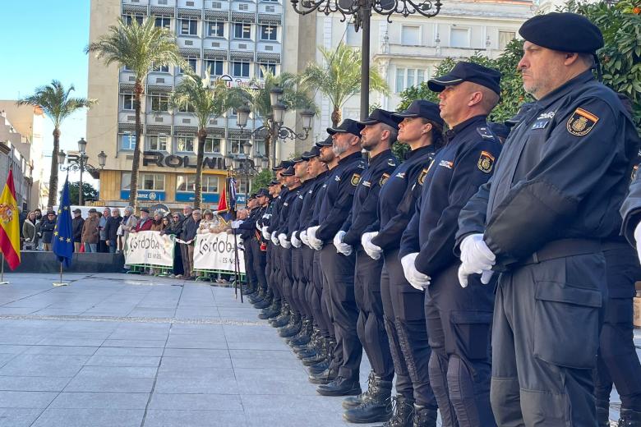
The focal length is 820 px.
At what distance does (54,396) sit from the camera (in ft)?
21.3

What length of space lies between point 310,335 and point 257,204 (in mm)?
6506

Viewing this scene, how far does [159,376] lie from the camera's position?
7.52m

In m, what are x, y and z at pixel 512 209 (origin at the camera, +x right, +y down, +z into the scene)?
(0.78, -0.02, 3.32)

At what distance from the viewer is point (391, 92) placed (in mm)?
58000

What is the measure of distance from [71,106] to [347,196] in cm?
5377

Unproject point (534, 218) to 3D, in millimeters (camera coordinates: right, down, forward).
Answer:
(853, 21, 3250)

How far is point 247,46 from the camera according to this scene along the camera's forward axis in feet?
221

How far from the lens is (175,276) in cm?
2345

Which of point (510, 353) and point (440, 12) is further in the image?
point (440, 12)

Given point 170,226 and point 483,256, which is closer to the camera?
point 483,256

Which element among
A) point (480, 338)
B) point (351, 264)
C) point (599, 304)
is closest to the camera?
point (599, 304)

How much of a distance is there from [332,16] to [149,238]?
4339cm

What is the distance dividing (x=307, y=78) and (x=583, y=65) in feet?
144

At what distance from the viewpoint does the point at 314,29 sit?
6844cm

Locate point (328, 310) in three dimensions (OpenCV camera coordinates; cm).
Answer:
(7, 91, 766)

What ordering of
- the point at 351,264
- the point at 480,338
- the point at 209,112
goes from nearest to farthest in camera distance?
the point at 480,338 < the point at 351,264 < the point at 209,112

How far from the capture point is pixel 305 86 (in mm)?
49250

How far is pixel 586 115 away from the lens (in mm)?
3295

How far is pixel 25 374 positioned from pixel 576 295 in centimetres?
567

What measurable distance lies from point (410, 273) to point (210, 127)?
62.9 metres

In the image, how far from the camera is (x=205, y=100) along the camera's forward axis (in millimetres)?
51500

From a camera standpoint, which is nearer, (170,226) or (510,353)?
(510,353)
